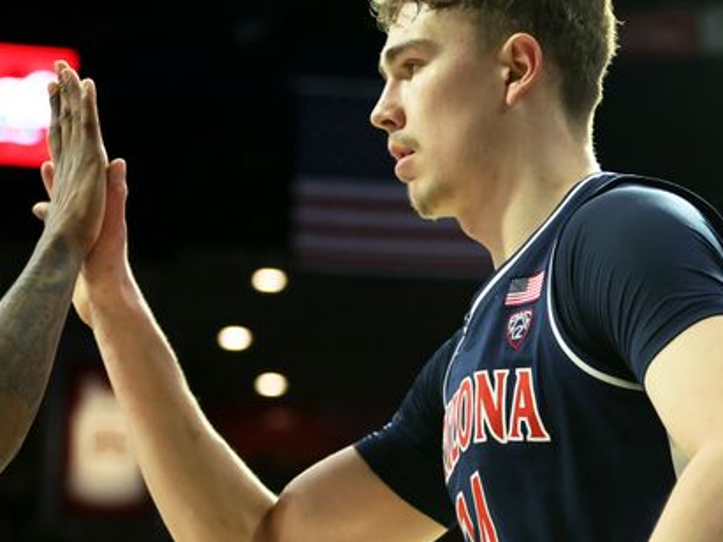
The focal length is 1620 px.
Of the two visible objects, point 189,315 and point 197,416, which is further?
point 189,315

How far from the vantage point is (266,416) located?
541 inches

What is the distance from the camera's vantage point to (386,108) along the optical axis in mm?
2478

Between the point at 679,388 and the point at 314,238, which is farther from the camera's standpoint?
the point at 314,238

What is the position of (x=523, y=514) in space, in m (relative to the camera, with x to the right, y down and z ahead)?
(0.21, 0.31, 2.04)

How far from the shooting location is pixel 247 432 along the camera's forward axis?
1366cm

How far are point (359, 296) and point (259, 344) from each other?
1.08 meters

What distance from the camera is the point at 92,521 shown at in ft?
43.6

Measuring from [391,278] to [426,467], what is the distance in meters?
9.11

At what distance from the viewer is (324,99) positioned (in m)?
10.9

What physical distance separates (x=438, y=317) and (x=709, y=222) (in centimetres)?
1065

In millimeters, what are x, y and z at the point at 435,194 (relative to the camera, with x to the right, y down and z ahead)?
(111, -114, 2431)

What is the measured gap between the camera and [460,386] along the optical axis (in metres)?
2.26

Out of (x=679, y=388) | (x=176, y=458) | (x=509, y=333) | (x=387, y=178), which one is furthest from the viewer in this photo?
(x=387, y=178)

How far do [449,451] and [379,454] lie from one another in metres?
0.42

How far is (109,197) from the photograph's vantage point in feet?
9.01

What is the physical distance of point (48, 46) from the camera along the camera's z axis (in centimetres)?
975

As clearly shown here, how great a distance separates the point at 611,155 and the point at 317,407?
3.96 metres

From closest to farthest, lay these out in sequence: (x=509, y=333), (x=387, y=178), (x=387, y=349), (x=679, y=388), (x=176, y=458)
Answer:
(x=679, y=388), (x=509, y=333), (x=176, y=458), (x=387, y=178), (x=387, y=349)

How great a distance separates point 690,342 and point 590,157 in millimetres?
747

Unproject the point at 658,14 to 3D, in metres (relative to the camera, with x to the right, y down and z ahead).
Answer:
(2.13, -1.83, 11.65)

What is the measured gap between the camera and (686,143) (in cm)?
1116

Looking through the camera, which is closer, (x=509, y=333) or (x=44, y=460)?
(x=509, y=333)
